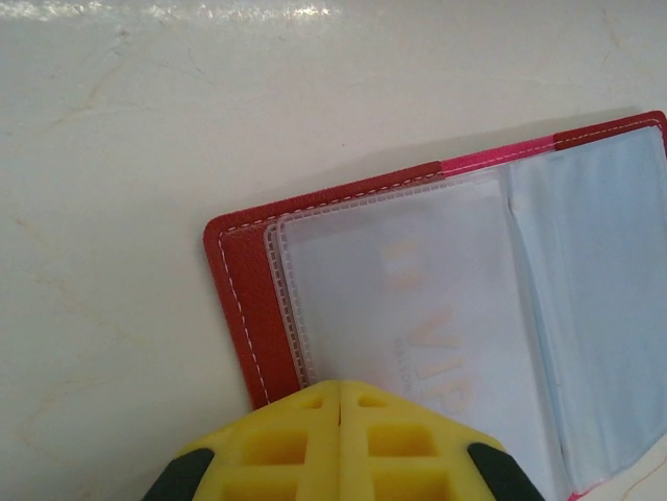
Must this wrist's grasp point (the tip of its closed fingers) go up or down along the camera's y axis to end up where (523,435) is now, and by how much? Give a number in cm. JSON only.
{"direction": "down", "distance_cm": 2.1}

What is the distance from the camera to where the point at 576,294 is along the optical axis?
13.0cm

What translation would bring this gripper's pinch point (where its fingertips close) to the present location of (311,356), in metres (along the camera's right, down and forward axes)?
(-0.007, -0.010, 0.003)

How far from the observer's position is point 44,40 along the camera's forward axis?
7.8 centimetres

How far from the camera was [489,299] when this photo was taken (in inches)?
4.57

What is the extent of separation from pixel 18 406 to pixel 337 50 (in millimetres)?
103

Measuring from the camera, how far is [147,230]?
0.085 m

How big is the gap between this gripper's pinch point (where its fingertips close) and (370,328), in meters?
0.019

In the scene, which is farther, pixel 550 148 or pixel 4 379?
pixel 550 148

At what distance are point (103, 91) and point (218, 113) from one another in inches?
0.89

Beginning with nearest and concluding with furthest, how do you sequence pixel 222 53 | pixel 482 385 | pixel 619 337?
pixel 222 53 → pixel 482 385 → pixel 619 337

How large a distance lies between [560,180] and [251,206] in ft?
0.310

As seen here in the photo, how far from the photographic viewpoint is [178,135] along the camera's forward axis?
8.8cm

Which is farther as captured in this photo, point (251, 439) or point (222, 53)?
point (222, 53)

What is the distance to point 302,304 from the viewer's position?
0.314ft

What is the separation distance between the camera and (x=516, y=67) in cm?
12.3

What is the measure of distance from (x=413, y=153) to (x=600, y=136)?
7.1cm

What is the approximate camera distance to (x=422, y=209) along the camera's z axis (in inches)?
4.24

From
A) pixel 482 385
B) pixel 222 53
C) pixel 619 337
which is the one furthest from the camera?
pixel 619 337

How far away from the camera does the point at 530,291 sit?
0.122 metres

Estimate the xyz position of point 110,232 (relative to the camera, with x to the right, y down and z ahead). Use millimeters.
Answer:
(-45, -4, 83)

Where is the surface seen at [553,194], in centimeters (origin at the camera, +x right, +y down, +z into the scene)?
(6.7, -1.7, 12.4)

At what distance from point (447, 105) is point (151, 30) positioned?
0.248ft

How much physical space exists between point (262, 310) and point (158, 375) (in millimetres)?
25

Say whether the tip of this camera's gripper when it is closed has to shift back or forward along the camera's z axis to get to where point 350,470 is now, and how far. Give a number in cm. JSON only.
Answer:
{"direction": "back", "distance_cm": 3.5}

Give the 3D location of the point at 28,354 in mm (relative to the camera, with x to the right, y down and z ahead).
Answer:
(-58, 20, 78)
